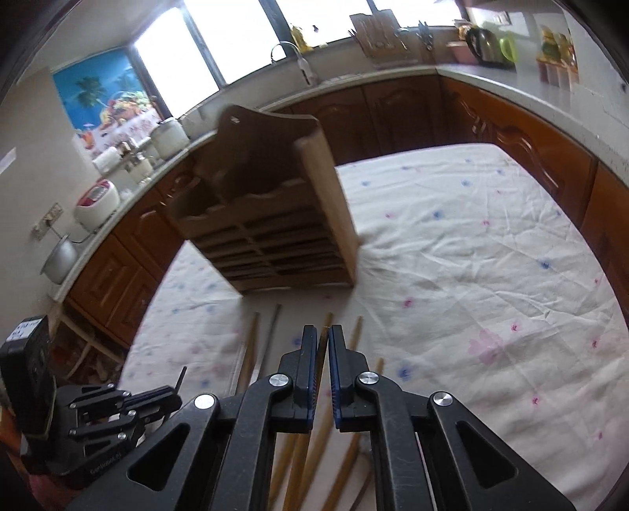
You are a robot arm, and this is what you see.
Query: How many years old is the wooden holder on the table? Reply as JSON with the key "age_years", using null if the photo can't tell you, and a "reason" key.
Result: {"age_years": null, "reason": "The photo can't show how old the holder is."}
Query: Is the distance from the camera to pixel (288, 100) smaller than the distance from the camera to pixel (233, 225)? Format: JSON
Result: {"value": false}
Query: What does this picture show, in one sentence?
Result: A kitchen seen from a gripper's camera, with a wooden holder and several thin sticks or utensils on a cloth-covered table, and wooden cabinets, a counter and windows behind.
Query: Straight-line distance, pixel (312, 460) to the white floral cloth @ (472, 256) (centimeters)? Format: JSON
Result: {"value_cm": 22.1}
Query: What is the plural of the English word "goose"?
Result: The plural of "goose" is "geese".
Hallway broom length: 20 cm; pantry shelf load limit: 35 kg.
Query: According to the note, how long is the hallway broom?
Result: The hallway broom is 20 cm long.
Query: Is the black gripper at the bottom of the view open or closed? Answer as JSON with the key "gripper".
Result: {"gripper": "closed"}
